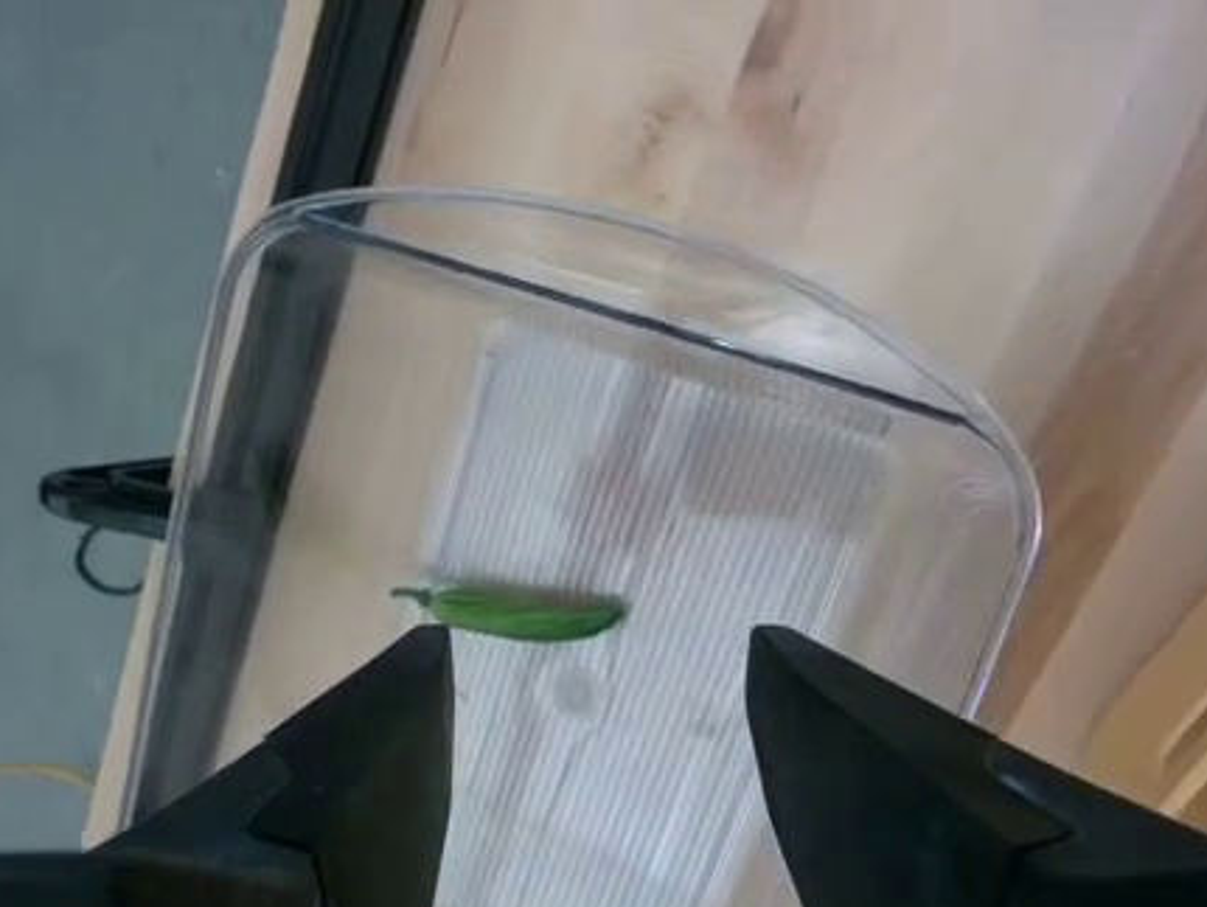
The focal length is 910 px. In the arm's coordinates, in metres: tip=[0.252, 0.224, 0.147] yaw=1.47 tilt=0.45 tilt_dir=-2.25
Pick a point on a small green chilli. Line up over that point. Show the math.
Small green chilli: pixel (523, 616)
Going straight down, the gripper lands at: (764, 528)
Offset right in the picture ≈ -0.069 m
Offset up in the picture ≈ -0.029 m
Picture right, in the arm's axes = (cos(yaw), sin(yaw)) = (cos(1.47), sin(1.47)) = (0.101, 0.995)
Picture up, in the arm's axes = (-sin(yaw), cos(yaw)) = (-0.995, 0.101)
Move = offset right · picture right + offset up · picture up = -0.069 · (0.101, 0.995) + (-0.029) · (-0.995, 0.101) = (0.022, -0.072) m
New position = tip + move = (0.252, 0.224) + (0.022, -0.072) = (0.274, 0.152) m
Length of the move = √(0.022² + (-0.072)²) = 0.075 m
Lined up to begin with (within 0.02 m)? 0.075 ≥ 0.02, so no
